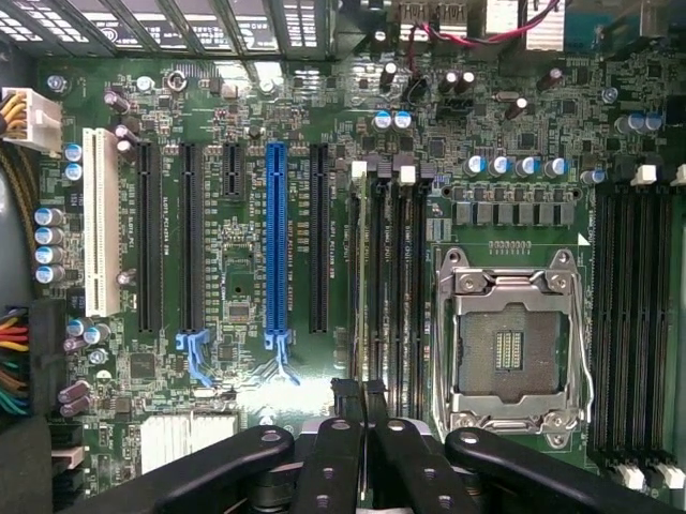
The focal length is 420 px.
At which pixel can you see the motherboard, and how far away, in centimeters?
(241,290), 20.7 centimeters

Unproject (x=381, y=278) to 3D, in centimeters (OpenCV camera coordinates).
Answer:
(1.9, 0.8, 20.8)

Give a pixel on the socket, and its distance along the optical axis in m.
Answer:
(515,343), 0.210 m

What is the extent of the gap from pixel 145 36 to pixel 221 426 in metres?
0.18

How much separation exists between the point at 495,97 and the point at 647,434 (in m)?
0.19

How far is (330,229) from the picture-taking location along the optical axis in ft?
0.68

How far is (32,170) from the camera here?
196 mm

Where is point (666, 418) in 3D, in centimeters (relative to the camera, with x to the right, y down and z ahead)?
(16.7, 8.0, 21.5)

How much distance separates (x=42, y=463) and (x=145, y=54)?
0.19m

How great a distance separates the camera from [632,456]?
0.21 m

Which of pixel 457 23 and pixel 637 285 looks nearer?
pixel 457 23

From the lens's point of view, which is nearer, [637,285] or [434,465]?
[434,465]

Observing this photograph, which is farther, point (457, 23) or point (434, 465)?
point (457, 23)

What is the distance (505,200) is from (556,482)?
6.07 inches

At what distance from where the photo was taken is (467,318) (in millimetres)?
208

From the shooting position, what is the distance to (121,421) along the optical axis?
207mm

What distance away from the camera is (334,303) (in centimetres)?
20.8

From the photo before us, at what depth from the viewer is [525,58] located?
7.49 inches

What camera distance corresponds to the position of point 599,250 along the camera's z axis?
21.0cm
